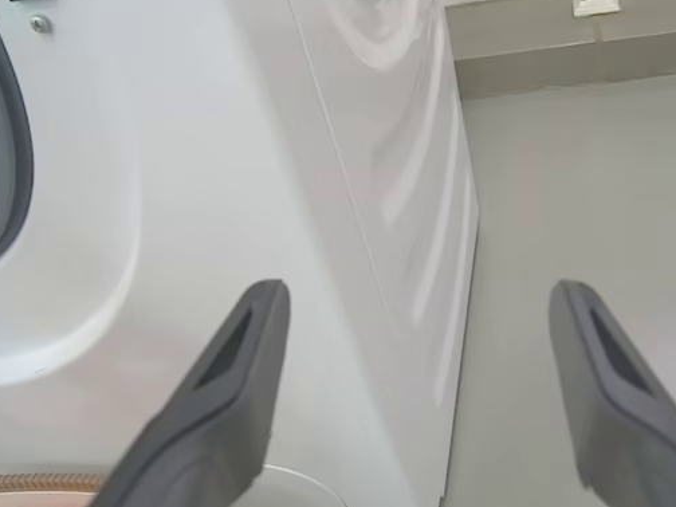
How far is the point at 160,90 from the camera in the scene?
0.896ft

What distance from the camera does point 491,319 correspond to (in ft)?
2.204

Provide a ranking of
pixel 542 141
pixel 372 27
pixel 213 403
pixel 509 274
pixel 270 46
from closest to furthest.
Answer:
pixel 213 403, pixel 270 46, pixel 372 27, pixel 509 274, pixel 542 141

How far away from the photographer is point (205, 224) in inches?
12.57

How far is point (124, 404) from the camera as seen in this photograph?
1.462ft

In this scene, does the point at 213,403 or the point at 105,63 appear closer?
the point at 213,403

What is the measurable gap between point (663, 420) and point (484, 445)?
0.525 m

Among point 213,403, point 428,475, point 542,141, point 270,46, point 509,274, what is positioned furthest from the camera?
point 542,141

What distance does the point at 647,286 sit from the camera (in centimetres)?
65.1

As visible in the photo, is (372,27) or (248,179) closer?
(248,179)

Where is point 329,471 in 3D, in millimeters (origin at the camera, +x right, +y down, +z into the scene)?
(-6, 142, 449)

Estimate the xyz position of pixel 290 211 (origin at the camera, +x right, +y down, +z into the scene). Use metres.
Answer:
(-0.022, -0.020, 0.302)

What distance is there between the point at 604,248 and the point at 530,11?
0.509m

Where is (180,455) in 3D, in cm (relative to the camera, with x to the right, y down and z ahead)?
(-1.7, 2.2, 7.5)

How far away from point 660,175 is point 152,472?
82.0 centimetres

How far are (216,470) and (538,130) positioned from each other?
0.911 meters

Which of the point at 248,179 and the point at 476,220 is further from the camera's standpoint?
the point at 476,220

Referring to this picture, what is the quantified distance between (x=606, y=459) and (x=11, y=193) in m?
0.354

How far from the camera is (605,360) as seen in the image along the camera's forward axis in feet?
0.271

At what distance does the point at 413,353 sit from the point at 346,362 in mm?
108

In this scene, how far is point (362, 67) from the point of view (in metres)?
0.374

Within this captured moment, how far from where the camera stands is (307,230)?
30.8cm

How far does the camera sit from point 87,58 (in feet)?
0.956
